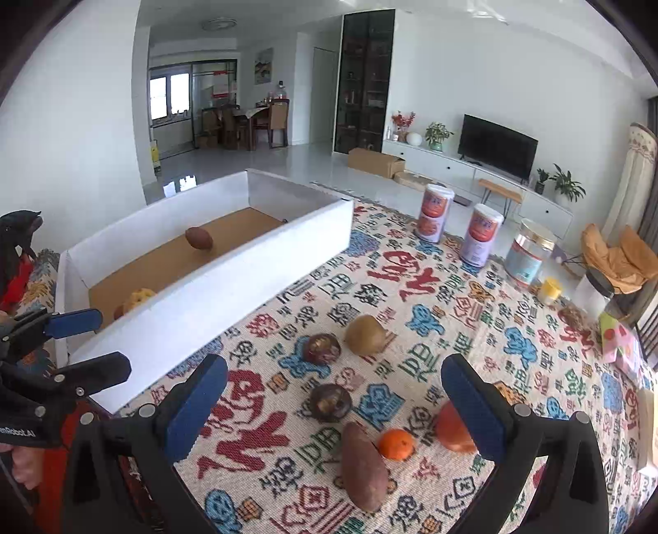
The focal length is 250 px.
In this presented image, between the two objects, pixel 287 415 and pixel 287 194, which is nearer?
pixel 287 415

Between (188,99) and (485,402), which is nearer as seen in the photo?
(485,402)

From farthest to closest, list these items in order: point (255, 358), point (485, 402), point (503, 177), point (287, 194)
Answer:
point (503, 177) → point (287, 194) → point (255, 358) → point (485, 402)

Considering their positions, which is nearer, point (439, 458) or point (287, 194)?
point (439, 458)

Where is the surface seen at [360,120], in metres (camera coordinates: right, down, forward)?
(0.359, -2.148, 2.836)

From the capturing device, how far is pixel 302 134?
4.047m

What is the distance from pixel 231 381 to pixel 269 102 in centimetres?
463.5

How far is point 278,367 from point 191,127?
5.830 meters

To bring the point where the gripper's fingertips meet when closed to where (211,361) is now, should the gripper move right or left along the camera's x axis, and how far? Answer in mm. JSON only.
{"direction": "left", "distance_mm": 52}

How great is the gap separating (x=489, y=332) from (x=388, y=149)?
3.028m

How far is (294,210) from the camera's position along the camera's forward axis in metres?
0.503

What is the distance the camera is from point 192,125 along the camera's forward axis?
12.978 ft

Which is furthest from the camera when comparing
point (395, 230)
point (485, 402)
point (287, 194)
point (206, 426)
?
point (395, 230)

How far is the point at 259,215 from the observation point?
567 millimetres

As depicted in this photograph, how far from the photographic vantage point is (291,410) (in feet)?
0.782

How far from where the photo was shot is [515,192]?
1.966 m

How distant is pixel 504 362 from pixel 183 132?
5.944 meters

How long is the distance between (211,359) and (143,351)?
0.646ft

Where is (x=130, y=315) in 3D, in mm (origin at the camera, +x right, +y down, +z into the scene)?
(-201, 32, 191)

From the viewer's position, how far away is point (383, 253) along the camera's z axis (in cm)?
47.5

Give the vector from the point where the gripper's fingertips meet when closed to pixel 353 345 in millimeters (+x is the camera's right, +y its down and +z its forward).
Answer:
(22, 36, 155)

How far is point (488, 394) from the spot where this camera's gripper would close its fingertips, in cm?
8.0

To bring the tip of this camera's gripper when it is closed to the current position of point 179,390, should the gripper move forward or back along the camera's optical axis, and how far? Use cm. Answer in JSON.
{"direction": "back", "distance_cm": 5.7}

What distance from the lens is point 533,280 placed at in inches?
15.78

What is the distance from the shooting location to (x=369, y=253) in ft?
1.547

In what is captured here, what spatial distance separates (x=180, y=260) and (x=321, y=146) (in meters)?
4.316

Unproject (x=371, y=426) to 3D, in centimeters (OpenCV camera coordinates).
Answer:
(4.0, 14.8, 23.0)
